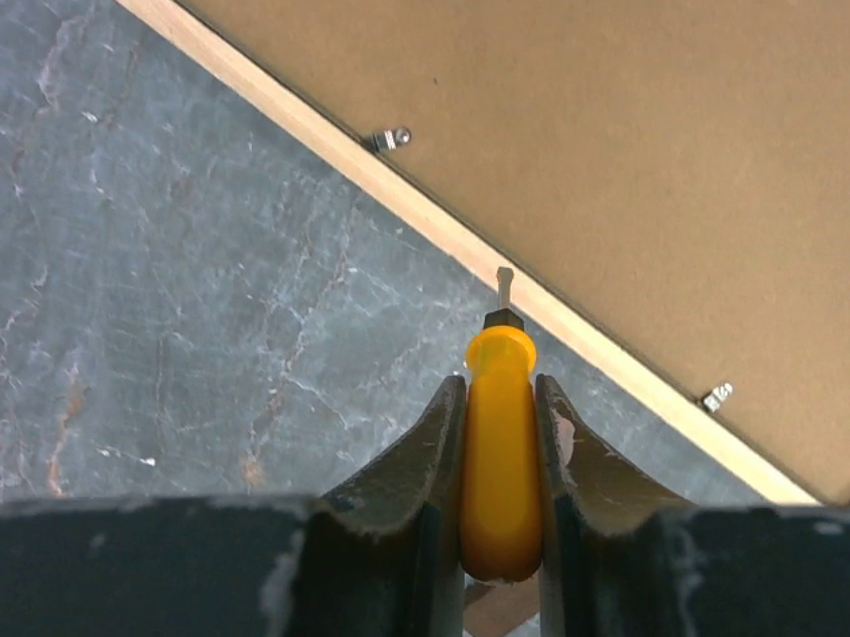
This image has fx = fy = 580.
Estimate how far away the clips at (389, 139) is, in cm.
25.4
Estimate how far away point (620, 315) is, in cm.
27.5
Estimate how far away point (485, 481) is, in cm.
10.5
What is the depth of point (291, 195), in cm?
27.3
